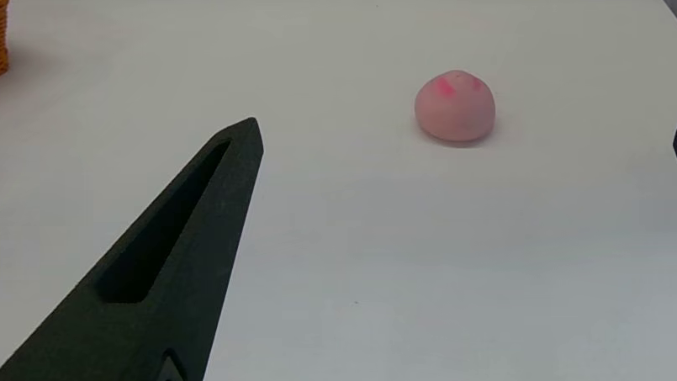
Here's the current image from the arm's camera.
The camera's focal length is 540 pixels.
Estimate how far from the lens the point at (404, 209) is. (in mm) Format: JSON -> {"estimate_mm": 368}
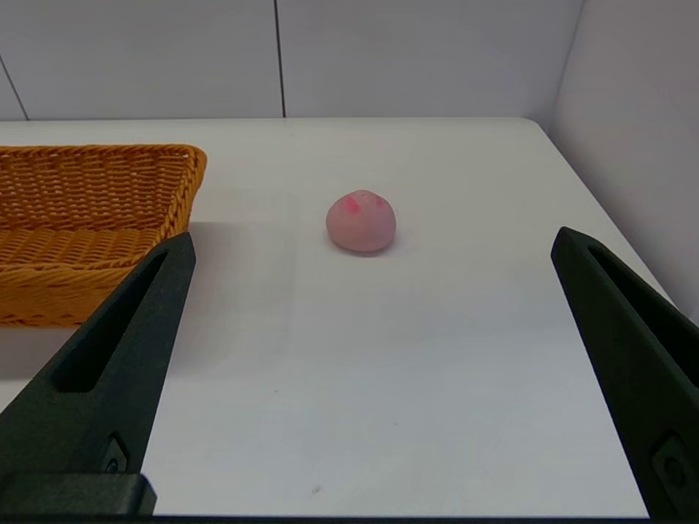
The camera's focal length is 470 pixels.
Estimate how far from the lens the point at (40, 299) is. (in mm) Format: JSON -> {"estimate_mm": 307}
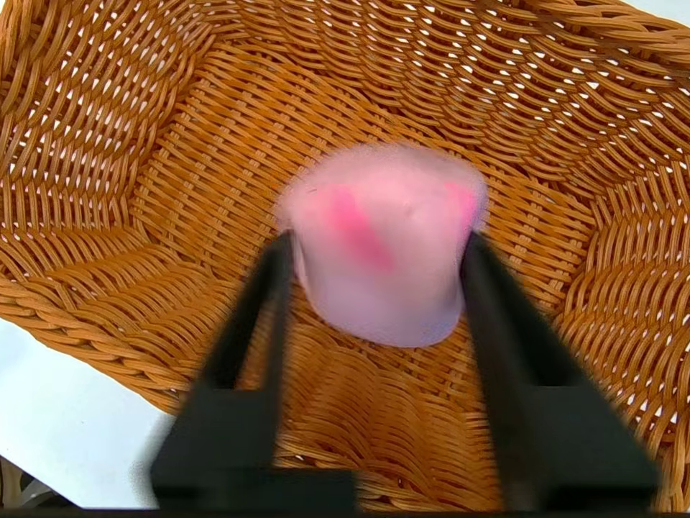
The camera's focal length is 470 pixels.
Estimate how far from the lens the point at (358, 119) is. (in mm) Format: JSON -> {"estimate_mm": 251}
